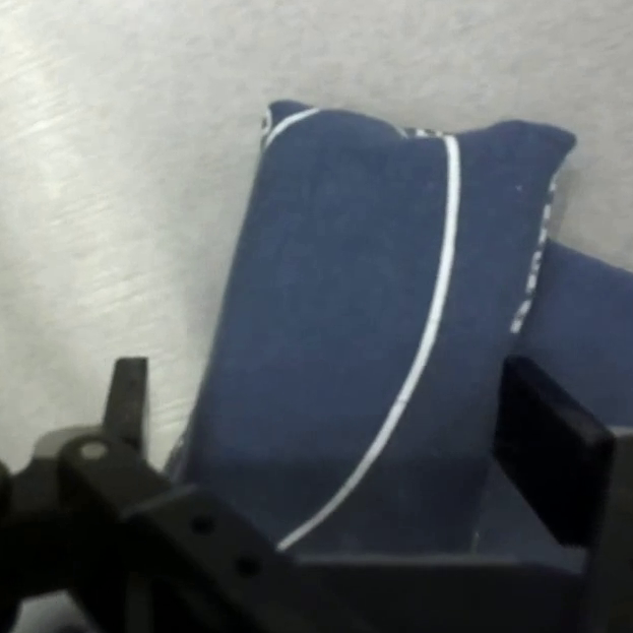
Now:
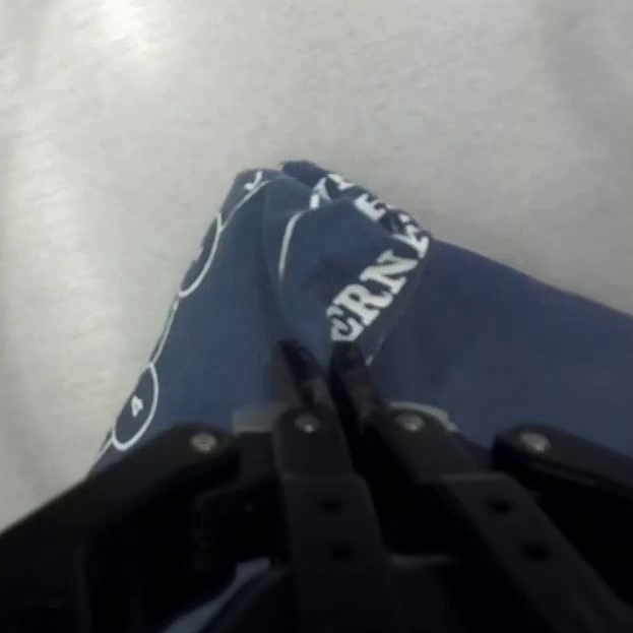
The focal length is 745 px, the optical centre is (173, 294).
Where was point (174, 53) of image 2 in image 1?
out of view
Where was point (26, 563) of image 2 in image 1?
on the gripper
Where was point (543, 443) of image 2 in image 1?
on the gripper
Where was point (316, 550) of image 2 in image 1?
on the gripper
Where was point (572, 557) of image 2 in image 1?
on the gripper
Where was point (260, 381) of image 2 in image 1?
moved
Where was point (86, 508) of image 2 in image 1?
on the gripper
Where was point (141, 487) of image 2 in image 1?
on the gripper
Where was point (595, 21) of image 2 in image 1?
out of view
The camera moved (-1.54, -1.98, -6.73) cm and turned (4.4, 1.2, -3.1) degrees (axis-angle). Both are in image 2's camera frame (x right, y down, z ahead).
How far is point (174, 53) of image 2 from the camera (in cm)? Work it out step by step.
Same point in image 1: out of view, so can't triangulate
Estimated depth ≈ 25.4 cm
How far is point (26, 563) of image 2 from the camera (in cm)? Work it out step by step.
Same point in image 1: it moves with the camera, so can't triangulate
Estimated depth ≈ 9.3 cm
